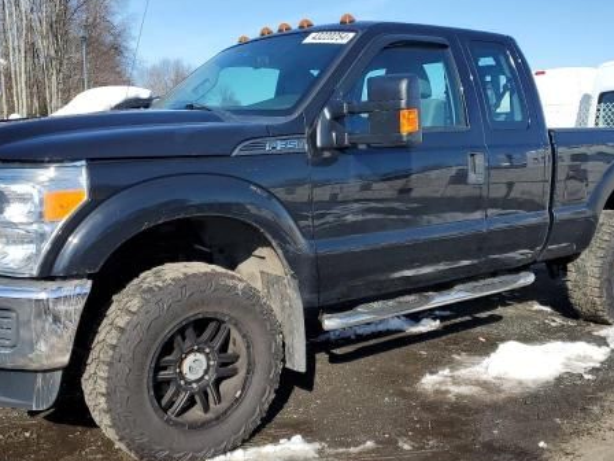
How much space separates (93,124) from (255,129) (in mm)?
718

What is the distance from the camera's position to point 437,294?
425 cm

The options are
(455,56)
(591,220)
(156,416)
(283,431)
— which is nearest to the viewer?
(156,416)

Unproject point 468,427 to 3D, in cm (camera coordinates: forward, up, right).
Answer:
(369, -101, 83)

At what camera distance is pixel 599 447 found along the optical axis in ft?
11.3

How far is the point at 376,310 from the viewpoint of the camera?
389cm

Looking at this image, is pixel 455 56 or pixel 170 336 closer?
pixel 170 336

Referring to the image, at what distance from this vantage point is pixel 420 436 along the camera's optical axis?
3581mm

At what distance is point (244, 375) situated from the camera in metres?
3.36

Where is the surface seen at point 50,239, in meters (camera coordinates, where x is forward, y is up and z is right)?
(2.78, -0.03, -1.00)

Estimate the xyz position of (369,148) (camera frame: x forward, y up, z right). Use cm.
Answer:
(371, 42, 32)

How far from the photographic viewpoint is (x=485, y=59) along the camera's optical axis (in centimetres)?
468

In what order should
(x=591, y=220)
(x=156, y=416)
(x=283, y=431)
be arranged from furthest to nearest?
1. (x=591, y=220)
2. (x=283, y=431)
3. (x=156, y=416)

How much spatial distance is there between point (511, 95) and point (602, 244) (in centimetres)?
144

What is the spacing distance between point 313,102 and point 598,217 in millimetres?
2759

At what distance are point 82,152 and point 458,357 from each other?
9.98 ft

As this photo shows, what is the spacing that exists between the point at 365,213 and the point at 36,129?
164cm

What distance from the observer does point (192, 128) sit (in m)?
3.18

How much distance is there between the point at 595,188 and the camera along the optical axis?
5.22 m

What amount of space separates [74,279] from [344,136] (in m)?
1.44

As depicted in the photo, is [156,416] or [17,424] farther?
[17,424]

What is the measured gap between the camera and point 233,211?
3.20 meters
